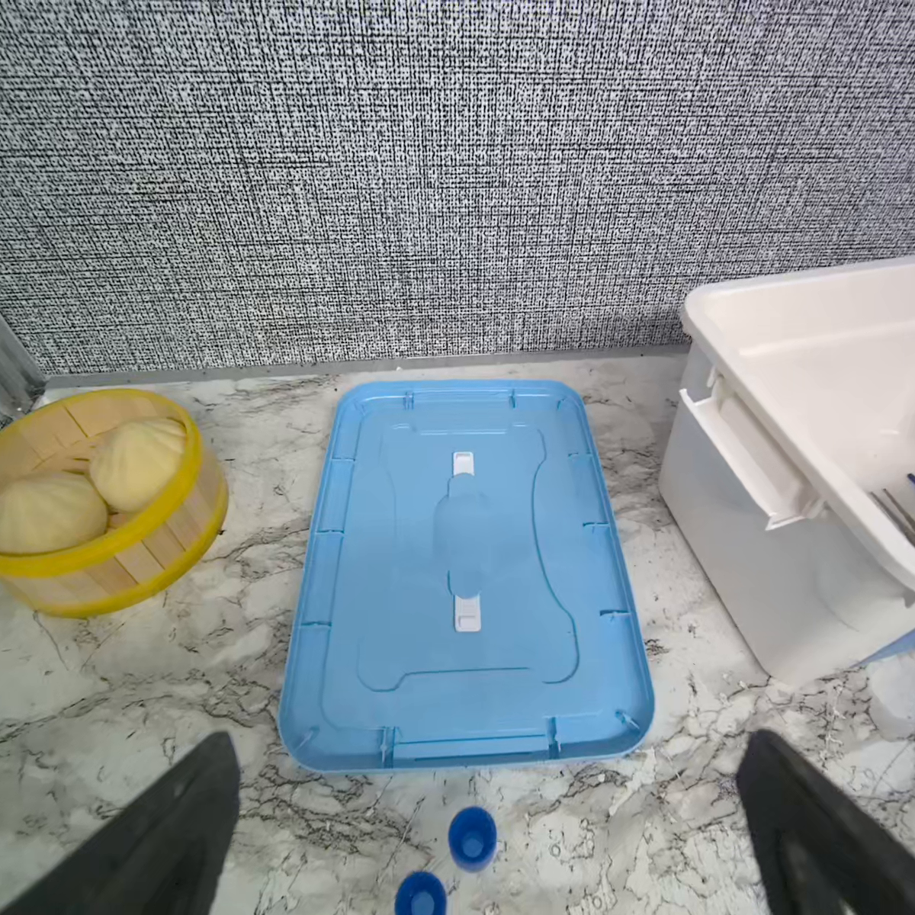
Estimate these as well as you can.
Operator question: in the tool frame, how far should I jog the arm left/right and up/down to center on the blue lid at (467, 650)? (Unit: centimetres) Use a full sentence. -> The alignment correction needed for the blue lid at (467, 650) in the gripper frame is 1.1 cm to the left and 18.2 cm down.
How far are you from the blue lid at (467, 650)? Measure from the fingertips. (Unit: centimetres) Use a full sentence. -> Measured at the fingertips, my distance to the blue lid at (467, 650) is 27.8 cm.
